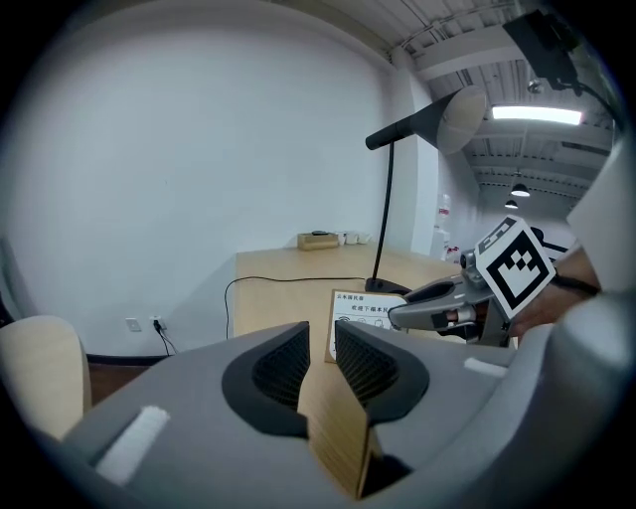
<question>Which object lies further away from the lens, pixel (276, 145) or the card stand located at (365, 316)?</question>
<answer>Pixel (276, 145).</answer>
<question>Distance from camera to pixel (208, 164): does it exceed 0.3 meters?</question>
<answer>Yes.</answer>
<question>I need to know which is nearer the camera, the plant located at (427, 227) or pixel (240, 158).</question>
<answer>I can't answer that: there isn't a plant in the photo.</answer>
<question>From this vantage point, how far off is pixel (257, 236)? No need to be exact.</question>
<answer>0.80 meters.</answer>
